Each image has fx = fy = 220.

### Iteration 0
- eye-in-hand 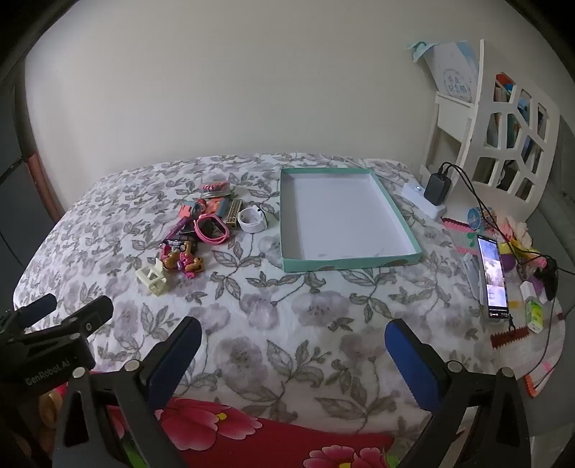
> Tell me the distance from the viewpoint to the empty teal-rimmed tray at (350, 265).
32.3 centimeters
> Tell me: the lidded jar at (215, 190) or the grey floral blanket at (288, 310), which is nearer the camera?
The grey floral blanket

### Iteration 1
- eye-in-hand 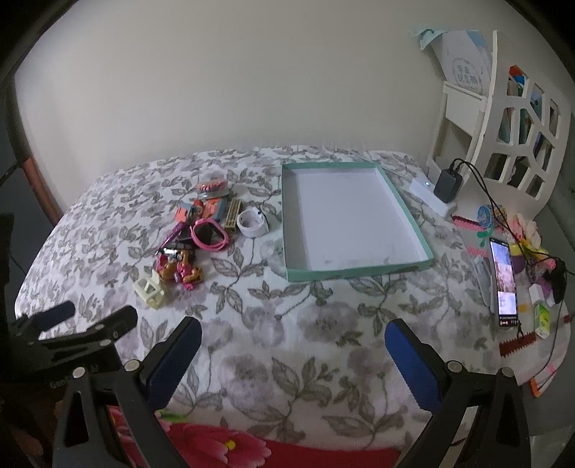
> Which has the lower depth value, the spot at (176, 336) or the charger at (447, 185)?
The spot at (176, 336)
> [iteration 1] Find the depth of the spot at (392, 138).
55.5 centimeters

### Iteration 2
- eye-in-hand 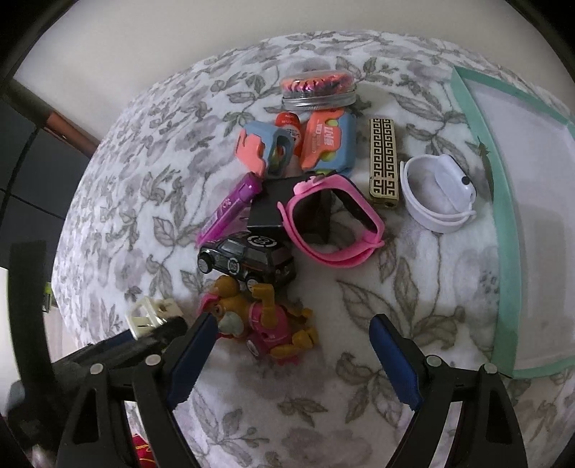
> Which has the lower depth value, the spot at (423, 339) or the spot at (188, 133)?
The spot at (423, 339)
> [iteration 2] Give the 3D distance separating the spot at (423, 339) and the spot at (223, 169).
22.1 centimeters
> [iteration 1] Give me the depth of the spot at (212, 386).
21.7 centimeters
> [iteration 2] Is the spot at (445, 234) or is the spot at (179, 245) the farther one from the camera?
The spot at (179, 245)
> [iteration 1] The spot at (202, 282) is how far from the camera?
31.4 centimeters
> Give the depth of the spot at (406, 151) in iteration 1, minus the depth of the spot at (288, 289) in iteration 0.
26.6 centimeters
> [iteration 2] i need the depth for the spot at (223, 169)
19.9 centimeters
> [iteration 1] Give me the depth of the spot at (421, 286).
29.2 centimeters
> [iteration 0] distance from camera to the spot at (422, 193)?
44.1 centimeters
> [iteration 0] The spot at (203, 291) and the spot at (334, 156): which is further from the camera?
The spot at (334, 156)
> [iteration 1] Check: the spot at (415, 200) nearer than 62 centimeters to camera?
Yes
